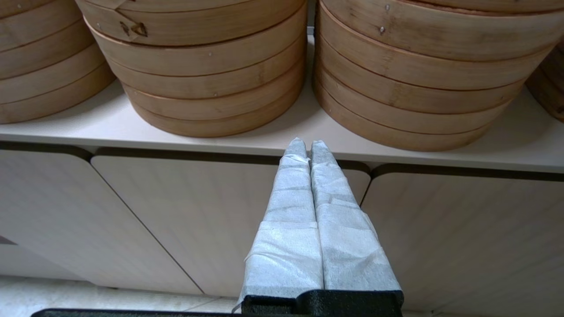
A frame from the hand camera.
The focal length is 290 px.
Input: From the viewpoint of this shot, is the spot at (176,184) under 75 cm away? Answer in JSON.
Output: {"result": true}
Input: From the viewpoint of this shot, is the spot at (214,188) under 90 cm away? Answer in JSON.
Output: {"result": true}
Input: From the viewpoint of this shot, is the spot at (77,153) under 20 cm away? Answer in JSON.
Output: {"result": false}
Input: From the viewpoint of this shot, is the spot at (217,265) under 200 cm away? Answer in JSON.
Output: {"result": true}
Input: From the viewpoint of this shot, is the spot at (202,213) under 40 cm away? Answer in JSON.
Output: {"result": false}
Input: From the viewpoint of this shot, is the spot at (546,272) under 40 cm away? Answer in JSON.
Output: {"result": false}
